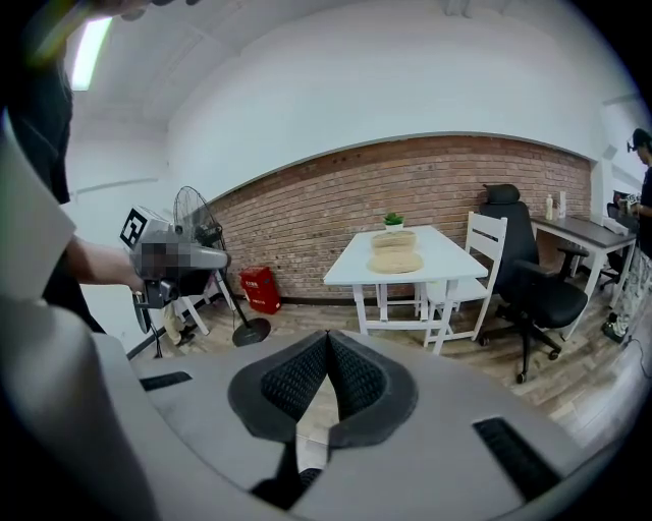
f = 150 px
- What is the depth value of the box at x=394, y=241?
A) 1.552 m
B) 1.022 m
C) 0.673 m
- C
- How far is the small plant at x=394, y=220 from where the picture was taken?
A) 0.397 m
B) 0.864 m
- B
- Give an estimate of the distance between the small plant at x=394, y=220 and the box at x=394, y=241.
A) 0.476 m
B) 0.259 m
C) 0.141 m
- B
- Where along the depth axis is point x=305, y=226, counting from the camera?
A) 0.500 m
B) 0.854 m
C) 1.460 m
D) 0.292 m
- C
